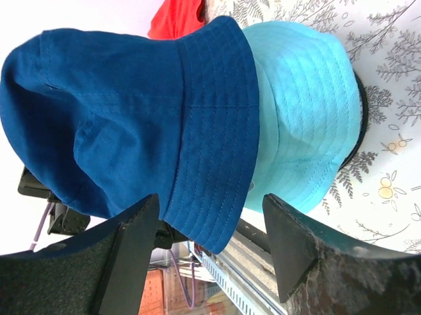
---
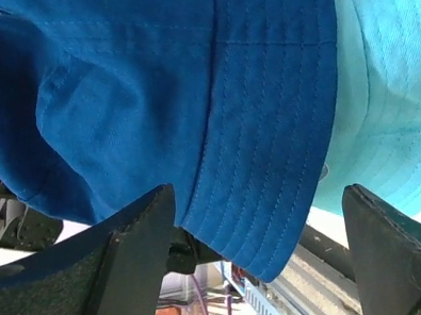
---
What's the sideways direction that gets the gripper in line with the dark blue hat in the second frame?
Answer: Left.
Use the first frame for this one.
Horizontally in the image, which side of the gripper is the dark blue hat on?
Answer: Left.
